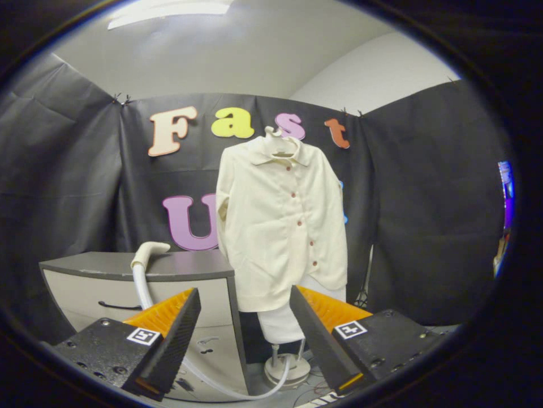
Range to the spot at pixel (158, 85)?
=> Roughly 132.9 centimetres from the viewpoint.
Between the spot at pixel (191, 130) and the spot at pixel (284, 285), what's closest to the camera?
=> Looks like the spot at pixel (284, 285).
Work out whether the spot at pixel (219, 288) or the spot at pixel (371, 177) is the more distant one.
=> The spot at pixel (371, 177) is further.
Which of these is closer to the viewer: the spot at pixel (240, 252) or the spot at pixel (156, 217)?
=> The spot at pixel (240, 252) is closer.
